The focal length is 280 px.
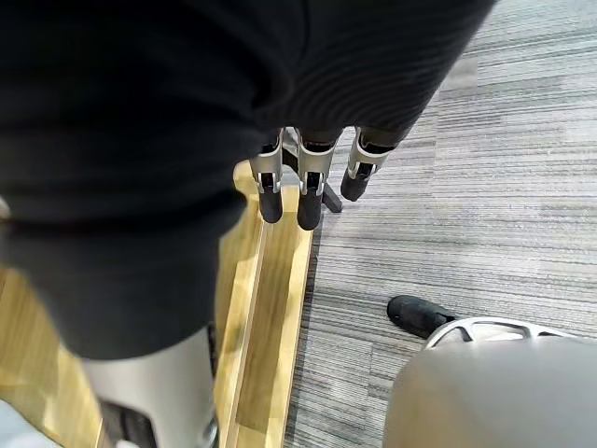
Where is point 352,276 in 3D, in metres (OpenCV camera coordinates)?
(0.126, 0.085, 0.571)

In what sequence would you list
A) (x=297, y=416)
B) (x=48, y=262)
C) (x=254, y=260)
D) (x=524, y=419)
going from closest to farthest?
(x=48, y=262)
(x=524, y=419)
(x=254, y=260)
(x=297, y=416)

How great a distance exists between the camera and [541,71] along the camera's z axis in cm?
49.7

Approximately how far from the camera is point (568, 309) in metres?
0.420

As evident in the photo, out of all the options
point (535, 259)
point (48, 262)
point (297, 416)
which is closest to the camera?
point (48, 262)

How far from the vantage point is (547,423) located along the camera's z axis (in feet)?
0.301

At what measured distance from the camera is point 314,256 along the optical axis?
616 millimetres

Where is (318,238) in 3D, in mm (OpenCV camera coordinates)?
(63, 7, 621)

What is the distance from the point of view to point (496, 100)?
0.520m

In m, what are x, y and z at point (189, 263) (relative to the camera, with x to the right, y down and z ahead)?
(-0.019, 0.005, 0.053)

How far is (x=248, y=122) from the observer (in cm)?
5.4

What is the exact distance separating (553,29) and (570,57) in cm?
6.9

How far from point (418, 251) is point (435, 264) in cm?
3.6

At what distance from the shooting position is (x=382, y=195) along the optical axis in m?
0.576

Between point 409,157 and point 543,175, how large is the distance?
0.220 m

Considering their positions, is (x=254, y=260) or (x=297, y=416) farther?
(x=297, y=416)

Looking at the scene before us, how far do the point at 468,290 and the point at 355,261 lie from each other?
0.657ft

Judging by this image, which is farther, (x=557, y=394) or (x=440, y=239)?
(x=440, y=239)

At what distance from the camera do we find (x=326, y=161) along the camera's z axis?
0.133 meters

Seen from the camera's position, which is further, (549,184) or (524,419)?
(549,184)

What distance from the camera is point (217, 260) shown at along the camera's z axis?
6.2 cm

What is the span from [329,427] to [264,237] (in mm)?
404

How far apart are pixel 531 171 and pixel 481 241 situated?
146 mm
